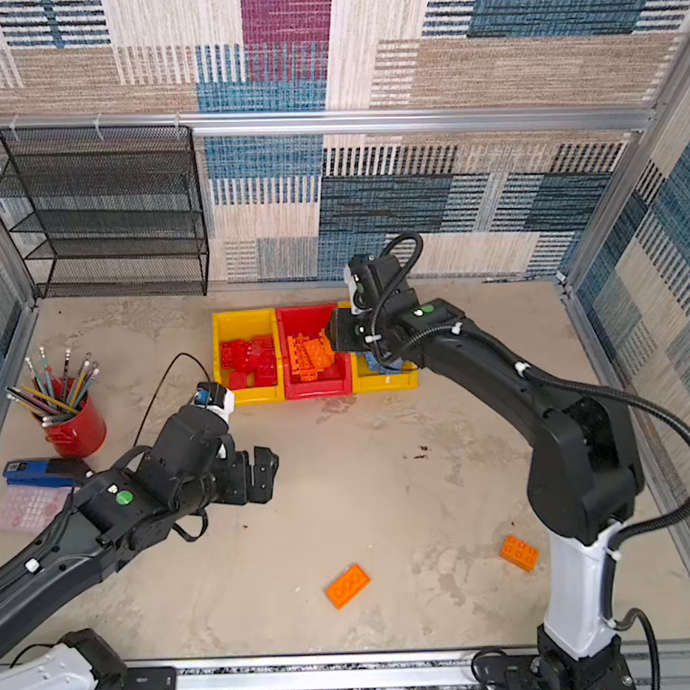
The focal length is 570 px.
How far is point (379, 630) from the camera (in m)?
0.80
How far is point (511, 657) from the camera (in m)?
0.77
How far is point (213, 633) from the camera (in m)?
0.80
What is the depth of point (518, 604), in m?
0.83
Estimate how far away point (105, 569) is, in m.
0.51
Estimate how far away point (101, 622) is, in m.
0.81
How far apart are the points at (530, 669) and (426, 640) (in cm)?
13.6
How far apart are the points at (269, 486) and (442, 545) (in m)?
0.35
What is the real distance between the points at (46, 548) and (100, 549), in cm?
4.6
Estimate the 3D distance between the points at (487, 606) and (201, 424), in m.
0.54
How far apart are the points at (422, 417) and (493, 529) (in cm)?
22.0
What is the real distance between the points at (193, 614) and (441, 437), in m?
0.50
